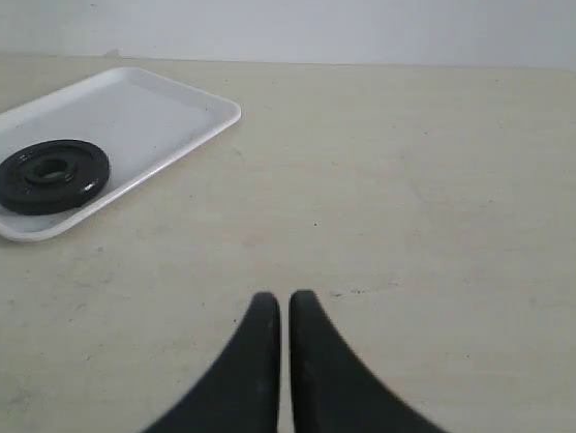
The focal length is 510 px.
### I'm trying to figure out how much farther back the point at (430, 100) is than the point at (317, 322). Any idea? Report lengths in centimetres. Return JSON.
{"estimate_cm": 50.4}

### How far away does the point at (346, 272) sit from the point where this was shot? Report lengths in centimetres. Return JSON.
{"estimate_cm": 37.2}

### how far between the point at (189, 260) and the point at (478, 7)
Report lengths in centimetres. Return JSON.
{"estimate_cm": 47.9}

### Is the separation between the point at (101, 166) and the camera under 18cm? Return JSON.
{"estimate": false}

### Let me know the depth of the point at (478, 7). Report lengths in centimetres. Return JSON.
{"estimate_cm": 61.2}

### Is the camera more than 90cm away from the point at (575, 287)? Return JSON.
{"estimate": false}

